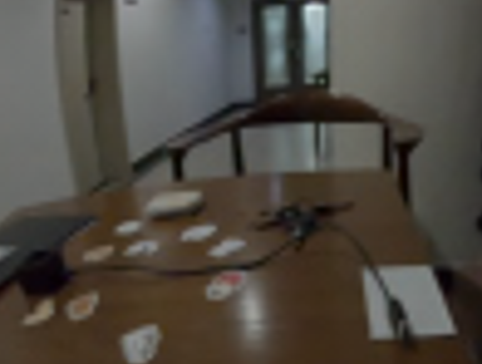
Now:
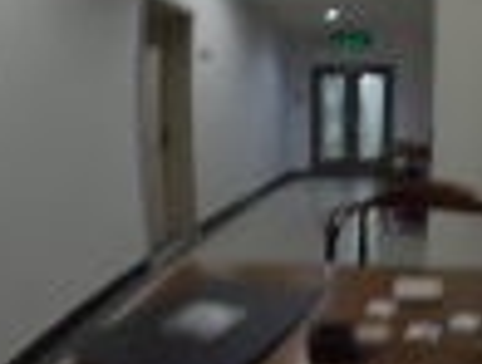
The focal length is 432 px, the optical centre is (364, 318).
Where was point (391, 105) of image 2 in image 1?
[329, 30]
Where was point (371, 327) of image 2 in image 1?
[101, 248]
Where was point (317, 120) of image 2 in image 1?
[259, 50]
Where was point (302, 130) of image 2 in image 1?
[244, 61]
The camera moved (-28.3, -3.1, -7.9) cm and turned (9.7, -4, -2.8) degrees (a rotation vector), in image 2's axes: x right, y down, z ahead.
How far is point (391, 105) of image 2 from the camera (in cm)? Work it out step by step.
Same point in image 1: (329, 30)
Lens distortion: too large to triangulate
Estimated depth ≈ 628.4 cm
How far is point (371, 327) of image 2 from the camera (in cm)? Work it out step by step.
Same point in image 1: (101, 248)
Lens distortion: too large to triangulate
Estimated depth ≈ 53.9 cm
